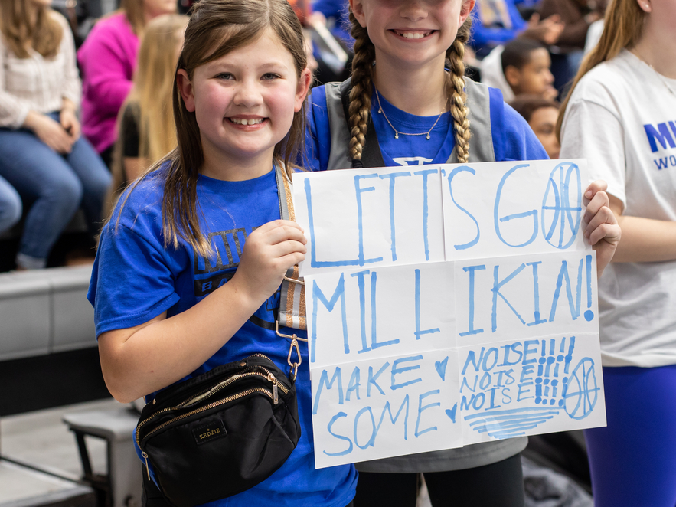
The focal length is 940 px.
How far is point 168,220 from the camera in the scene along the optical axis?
1091 millimetres

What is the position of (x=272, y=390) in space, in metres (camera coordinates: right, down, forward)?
(-0.08, 0.16, 1.08)

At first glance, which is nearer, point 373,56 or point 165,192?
point 165,192

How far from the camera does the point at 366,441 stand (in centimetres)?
119

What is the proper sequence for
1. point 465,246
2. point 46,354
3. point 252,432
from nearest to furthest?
point 252,432
point 465,246
point 46,354

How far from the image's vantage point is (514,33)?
633 centimetres

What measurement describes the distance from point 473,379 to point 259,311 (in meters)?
0.32

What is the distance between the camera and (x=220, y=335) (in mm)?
1058

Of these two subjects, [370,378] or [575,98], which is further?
[575,98]

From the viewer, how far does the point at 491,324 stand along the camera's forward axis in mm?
1257

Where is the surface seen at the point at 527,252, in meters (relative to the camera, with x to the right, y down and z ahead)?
(0.26, 0.00, 1.27)

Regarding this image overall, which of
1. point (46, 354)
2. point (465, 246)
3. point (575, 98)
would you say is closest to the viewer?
point (465, 246)

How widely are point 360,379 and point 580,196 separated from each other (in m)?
0.40

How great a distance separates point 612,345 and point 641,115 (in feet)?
1.26

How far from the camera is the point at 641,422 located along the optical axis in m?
1.53

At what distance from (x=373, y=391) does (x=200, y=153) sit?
373 mm

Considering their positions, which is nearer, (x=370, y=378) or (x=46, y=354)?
(x=370, y=378)

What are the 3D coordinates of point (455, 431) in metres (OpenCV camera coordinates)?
(0.16, 0.24, 1.25)

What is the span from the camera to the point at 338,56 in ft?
15.6

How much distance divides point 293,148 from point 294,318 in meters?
0.24

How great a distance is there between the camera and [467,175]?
1238mm

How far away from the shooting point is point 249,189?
3.82ft

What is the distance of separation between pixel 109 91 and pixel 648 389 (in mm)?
2876
